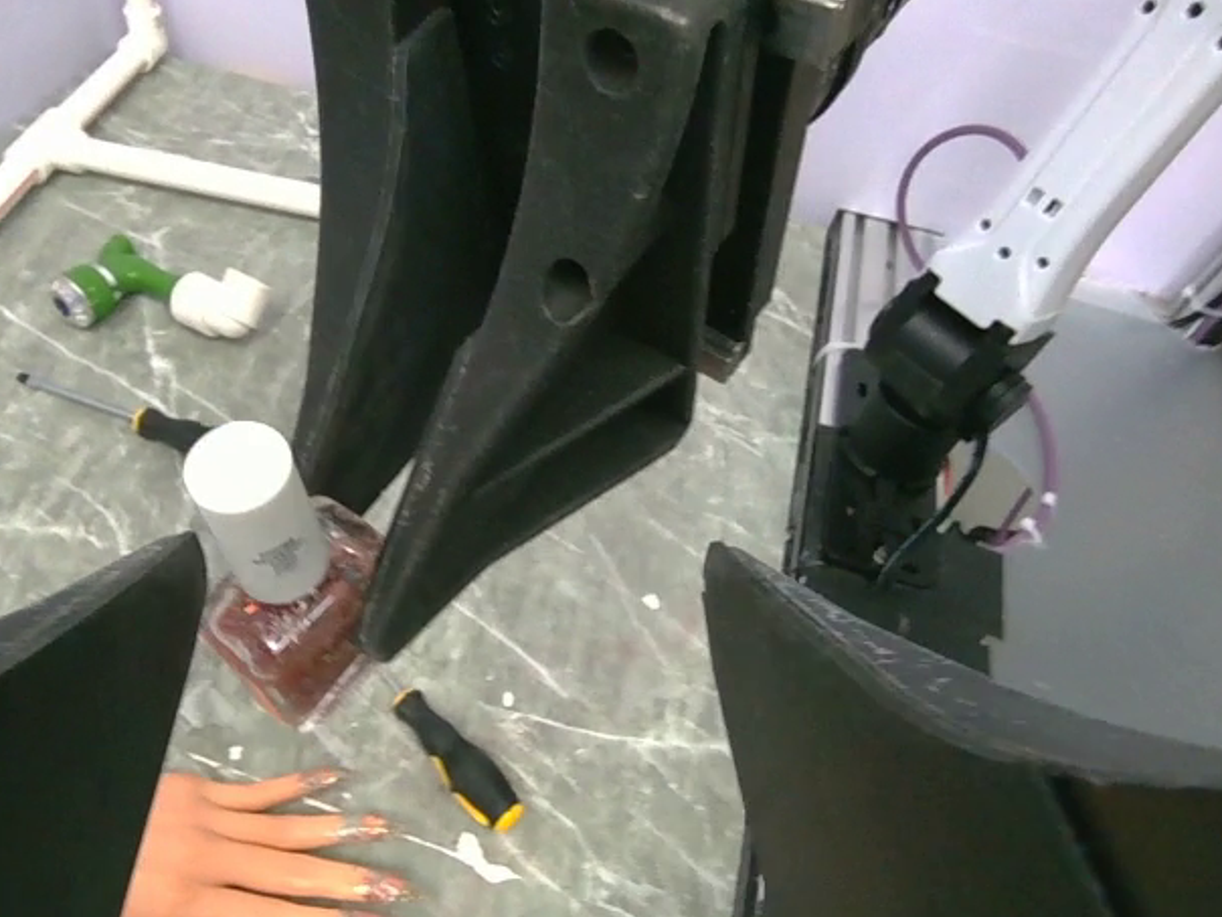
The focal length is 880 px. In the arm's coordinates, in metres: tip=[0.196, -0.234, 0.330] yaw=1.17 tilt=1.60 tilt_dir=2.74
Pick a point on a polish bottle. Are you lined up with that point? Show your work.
Polish bottle: at (298, 545)
Where the gripper would land if lowered vertically: (452, 583)
Gap right in the picture ≈ -0.025 m
Gap up in the picture ≈ -0.006 m (measured parallel to the ground, though from here the point appears above the landing spot)
Picture right, in the arm's axes = (cos(yaw), sin(yaw)) = (cos(1.17), sin(1.17)) = (0.390, 0.921)
Picture up, in the arm's axes = (-sin(yaw), cos(yaw)) = (-0.921, 0.390)
Move = gap right × picture right + gap up × picture up = -0.025 × (0.390, 0.921) + (-0.006) × (-0.921, 0.390) = (-0.004, -0.025) m
Goal = tip + move = (0.196, -0.234) + (-0.004, -0.025) = (0.192, -0.259) m
Length of the move = √((-0.004)² + (-0.025)²) = 0.025 m
Lined up (within 0.02 m)? 0.025 ≥ 0.02, so no
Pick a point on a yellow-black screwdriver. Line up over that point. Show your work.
Yellow-black screwdriver: at (476, 782)
Where the gripper would land if lowered vertically: (452, 583)
Gap right in the picture ≈ 0.017 m
Gap up in the picture ≈ 0.071 m (measured parallel to the ground, though from here the point appears below the landing spot)
Picture right, in the arm's axes = (cos(yaw), sin(yaw)) = (cos(1.17), sin(1.17)) = (0.390, 0.921)
Picture up, in the arm's axes = (-sin(yaw), cos(yaw)) = (-0.921, 0.390)
Move = gap right × picture right + gap up × picture up = 0.017 × (0.390, 0.921) + 0.071 × (-0.921, 0.390) = (-0.059, 0.043) m
Goal = tip + move = (0.196, -0.234) + (-0.059, 0.043) = (0.137, -0.191) m
Length of the move = √((-0.059)² + 0.043²) = 0.073 m
Lined up already (within 0.02 m)? 0.073 ≥ 0.02, so no
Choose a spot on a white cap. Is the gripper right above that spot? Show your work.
White cap: at (243, 484)
Where the gripper would land if lowered vertically: (452, 583)
Gap right in the picture ≈ -0.031 m
Gap up in the picture ≈ -0.007 m (measured parallel to the ground, though from here the point appears above the landing spot)
Picture right, in the arm's axes = (cos(yaw), sin(yaw)) = (cos(1.17), sin(1.17)) = (0.390, 0.921)
Picture up, in the arm's axes = (-sin(yaw), cos(yaw)) = (-0.921, 0.390)
Move = gap right × picture right + gap up × picture up = -0.031 × (0.390, 0.921) + (-0.007) × (-0.921, 0.390) = (-0.006, -0.031) m
Goal = tip + move = (0.196, -0.234) + (-0.006, -0.031) = (0.190, -0.265) m
Length of the move = √((-0.006)² + (-0.031)²) = 0.032 m
Lined up (within 0.02 m)? 0.032 ≥ 0.02, so no
